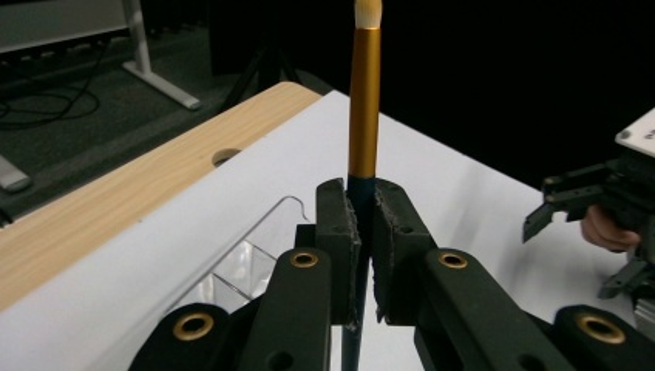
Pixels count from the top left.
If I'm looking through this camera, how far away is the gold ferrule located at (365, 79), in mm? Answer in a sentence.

The range from the camera to the gold ferrule located at (365, 79) is 87 mm.

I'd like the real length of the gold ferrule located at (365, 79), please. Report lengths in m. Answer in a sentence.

The longest measurement of the gold ferrule located at (365, 79) is around 0.038 m.

